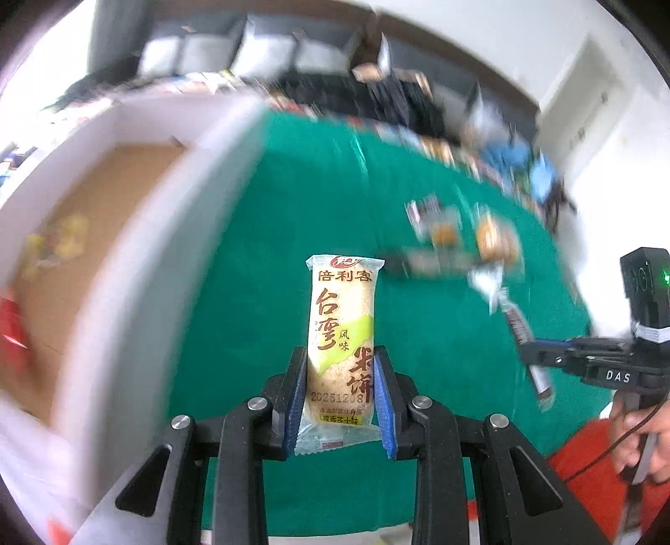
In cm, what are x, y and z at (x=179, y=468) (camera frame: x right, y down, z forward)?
(-4.0, 4.5, 4.4)

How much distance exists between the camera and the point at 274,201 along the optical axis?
299 millimetres

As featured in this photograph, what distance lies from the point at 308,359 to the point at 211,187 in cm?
17.7

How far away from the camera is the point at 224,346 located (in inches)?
7.51

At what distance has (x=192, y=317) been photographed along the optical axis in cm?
19.4

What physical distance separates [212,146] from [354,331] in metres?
0.189

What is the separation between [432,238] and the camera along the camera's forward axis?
0.348m

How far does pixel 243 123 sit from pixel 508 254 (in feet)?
1.430

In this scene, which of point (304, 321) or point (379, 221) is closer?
point (304, 321)

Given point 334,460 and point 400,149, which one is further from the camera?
point 400,149

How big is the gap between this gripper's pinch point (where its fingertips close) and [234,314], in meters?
0.118

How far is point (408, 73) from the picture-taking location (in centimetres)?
88.7

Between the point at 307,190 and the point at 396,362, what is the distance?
24.3cm

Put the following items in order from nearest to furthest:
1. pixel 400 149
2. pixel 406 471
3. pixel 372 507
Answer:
pixel 372 507, pixel 406 471, pixel 400 149

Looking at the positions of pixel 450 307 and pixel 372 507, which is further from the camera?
pixel 450 307

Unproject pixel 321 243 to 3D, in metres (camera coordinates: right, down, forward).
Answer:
(-0.018, -0.051, 0.283)

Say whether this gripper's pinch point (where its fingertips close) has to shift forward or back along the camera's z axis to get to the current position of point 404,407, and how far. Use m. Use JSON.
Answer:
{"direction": "back", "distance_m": 0.058}

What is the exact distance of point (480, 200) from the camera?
51.8cm

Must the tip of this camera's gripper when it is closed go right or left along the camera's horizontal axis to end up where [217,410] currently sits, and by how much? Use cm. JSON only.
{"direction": "left", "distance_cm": 8.9}

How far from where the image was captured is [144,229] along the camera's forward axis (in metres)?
0.115

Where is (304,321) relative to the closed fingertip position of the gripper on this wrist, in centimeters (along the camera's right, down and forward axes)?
(-2.9, -0.7, 9.5)

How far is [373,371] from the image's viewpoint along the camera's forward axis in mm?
104

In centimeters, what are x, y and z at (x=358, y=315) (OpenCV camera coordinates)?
(0.9, 1.1, 11.5)

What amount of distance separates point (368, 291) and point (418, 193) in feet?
1.204

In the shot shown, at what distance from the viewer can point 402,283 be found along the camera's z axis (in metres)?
0.286

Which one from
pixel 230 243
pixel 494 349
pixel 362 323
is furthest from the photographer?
pixel 494 349

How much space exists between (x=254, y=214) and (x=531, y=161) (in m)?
1.722
